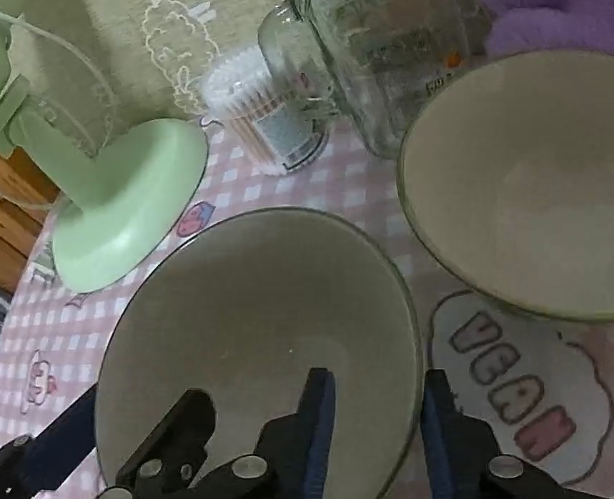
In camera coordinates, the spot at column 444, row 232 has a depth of 13.4 cm.
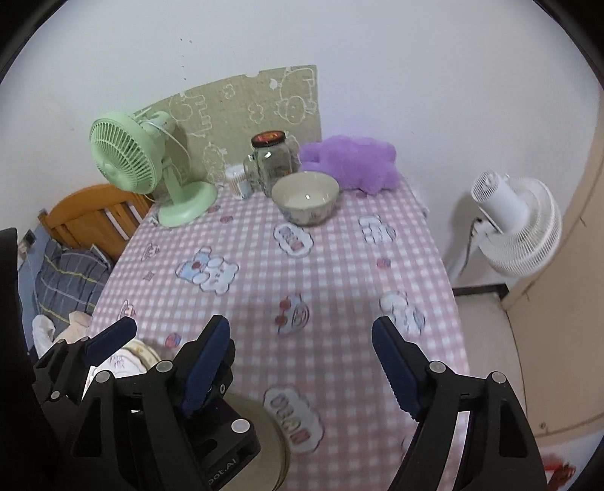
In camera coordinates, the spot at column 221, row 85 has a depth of 39.8 cm.
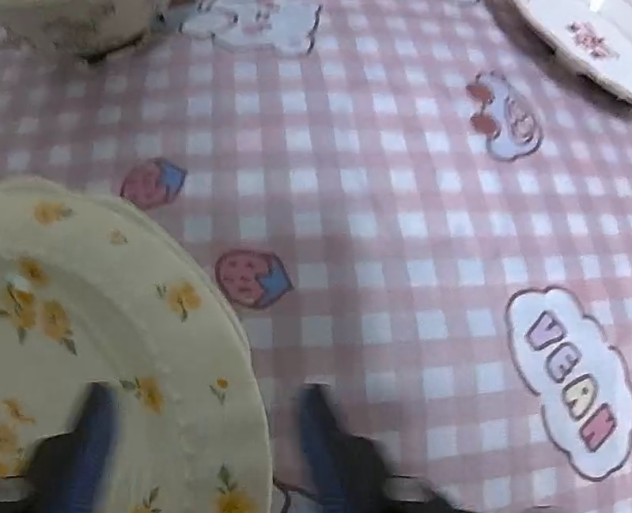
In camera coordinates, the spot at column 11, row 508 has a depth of 6.3 cm.
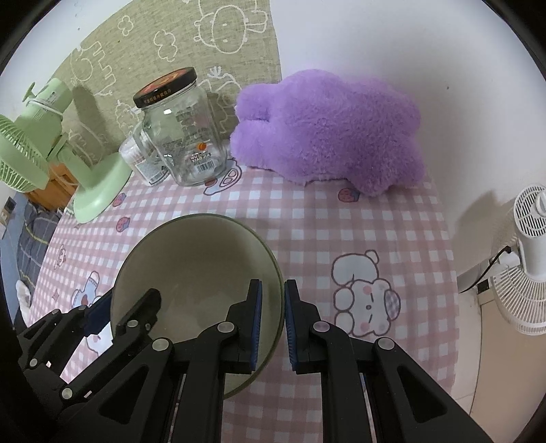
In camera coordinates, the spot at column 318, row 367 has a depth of 6.6 cm.
